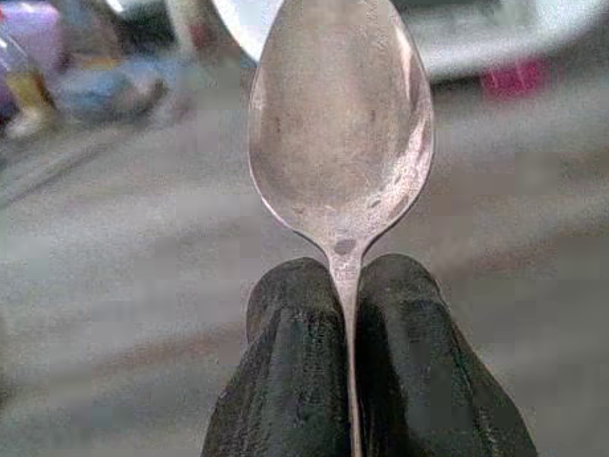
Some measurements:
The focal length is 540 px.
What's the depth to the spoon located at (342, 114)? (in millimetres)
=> 118 millimetres
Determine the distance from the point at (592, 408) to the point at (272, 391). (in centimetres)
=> 11.1 centimetres
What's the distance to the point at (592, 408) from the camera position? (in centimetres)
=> 13.6 centimetres
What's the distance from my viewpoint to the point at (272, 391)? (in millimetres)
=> 62 millimetres
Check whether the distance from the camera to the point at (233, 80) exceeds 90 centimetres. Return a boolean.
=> false
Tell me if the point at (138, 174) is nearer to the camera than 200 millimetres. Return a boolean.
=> false
